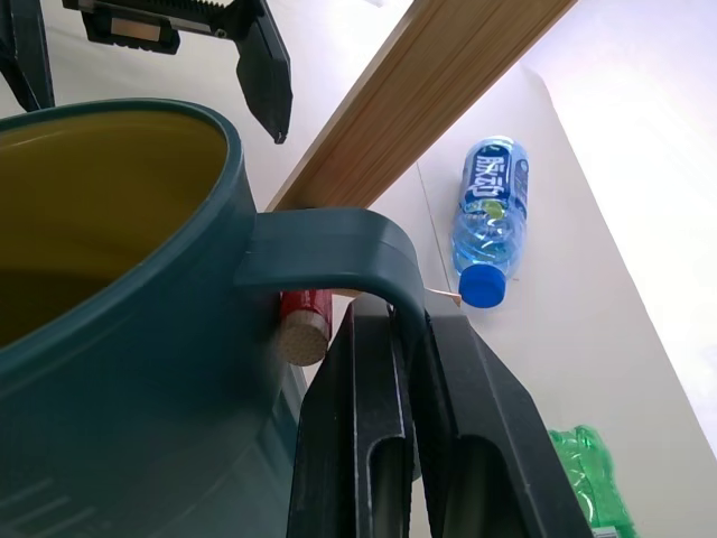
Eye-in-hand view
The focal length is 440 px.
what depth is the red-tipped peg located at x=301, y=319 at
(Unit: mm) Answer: Approx. 88 mm
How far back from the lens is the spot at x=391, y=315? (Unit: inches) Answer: Approx. 3.1 in
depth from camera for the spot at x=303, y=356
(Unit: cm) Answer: Approx. 9.2 cm
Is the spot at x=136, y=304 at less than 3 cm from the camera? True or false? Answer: False
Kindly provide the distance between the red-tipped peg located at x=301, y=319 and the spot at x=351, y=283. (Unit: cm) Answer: Approx. 2.2 cm
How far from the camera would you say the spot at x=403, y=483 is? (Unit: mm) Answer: Approx. 61 mm
